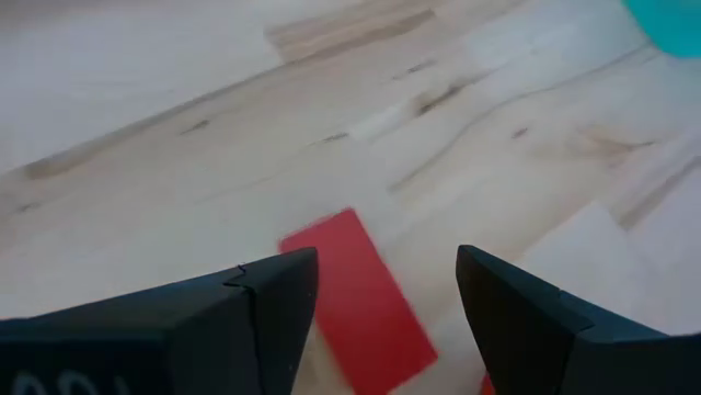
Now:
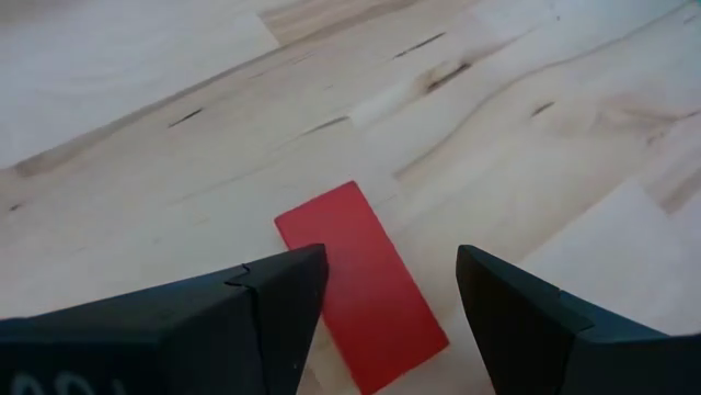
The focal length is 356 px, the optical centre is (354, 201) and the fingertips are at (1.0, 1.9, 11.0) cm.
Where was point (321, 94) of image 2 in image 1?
[323, 115]
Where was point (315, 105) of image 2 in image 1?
[318, 125]
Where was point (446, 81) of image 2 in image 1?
[437, 104]
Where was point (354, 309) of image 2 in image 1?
[348, 319]
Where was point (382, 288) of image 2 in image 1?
[373, 301]
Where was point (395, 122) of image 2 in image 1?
[390, 141]
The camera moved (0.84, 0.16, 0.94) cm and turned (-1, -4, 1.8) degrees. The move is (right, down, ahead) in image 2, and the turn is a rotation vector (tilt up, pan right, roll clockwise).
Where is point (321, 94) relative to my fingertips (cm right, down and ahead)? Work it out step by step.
Match in image 1: (323, 115)
Lens distortion: small
With the camera's turn undone = (323, 115) rotated by (1, 4, -1.8) degrees = (345, 109)
Shift in x = 345 - 321 = 24 px
Pixels from centre = 345 - 354 = -9 px
Depth = (focal length * move right - pixels from centre * move ahead) / shift = (356 * 0.84 - (-9) * 0.94) / 24 = (299.04 - (-8.46)) / 24 = 307.5 / 24 = 12.8 cm
Right of the camera = (x - centre x) * depth / focal length = (321 - 354) * 12.8 / 356 = -1.2 cm
Down from the camera = (y - centre y) * depth / focal length = (94 - 201) * 12.8 / 356 = -3.8 cm
From the fingertips = (right, down, depth) - fingertips = (-1.2, -3.8, 12.8) - (1.0, 1.9, 11.0) = (-2.2, -5.7, 1.8) cm
Would the fingertips close on that exact spot? no
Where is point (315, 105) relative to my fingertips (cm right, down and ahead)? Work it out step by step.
Match in image 1: (318, 125)
Lens distortion: small
With the camera's turn undone = (318, 125) rotated by (1, 4, -1.8) degrees = (340, 120)
Shift in x = 340 - 315 = 25 px
Pixels from centre = 340 - 354 = -14 px
Depth = (focal length * move right - pixels from centre * move ahead) / shift = (356 * 0.84 - (-14) * 0.94) / 25 = (299.04 - (-13.16)) / 25 = 312.2 / 25 = 12.5 cm
Right of the camera = (x - centre x) * depth / focal length = (315 - 354) * 12.5 / 356 = -1.4 cm
Down from the camera = (y - centre y) * depth / focal length = (105 - 201) * 12.5 / 356 = -3.4 cm
From the fingertips = (right, down, depth) - fingertips = (-1.4, -3.4, 12.5) - (1.0, 1.9, 11.0) = (-2.4, -5.3, 1.5) cm
Would the fingertips close on that exact spot? no
